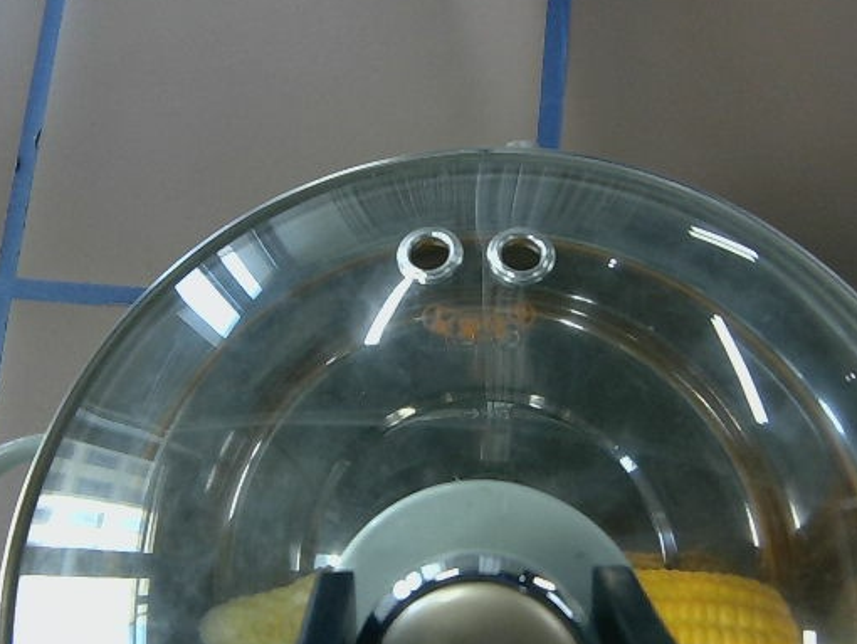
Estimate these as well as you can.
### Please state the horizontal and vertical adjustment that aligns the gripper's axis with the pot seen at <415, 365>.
Left: 1.2 centimeters, then up: 4.2 centimeters

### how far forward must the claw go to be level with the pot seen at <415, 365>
6.1 centimeters

